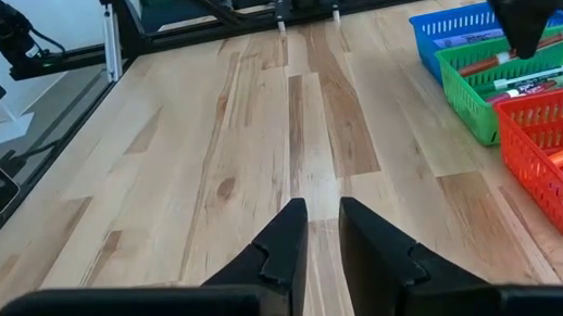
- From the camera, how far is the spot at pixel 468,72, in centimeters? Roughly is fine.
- Depth: 37 centimeters.
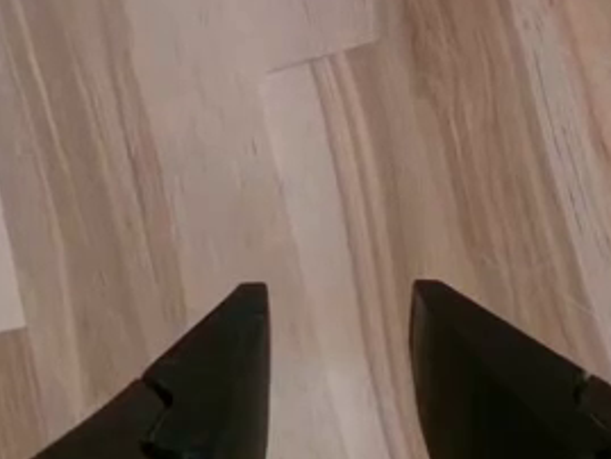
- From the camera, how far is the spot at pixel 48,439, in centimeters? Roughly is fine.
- Depth: 23 centimeters.
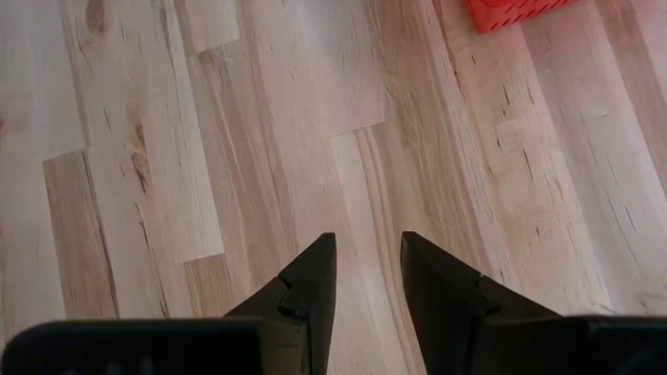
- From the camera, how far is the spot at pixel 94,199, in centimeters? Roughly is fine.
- Depth: 25 centimeters.
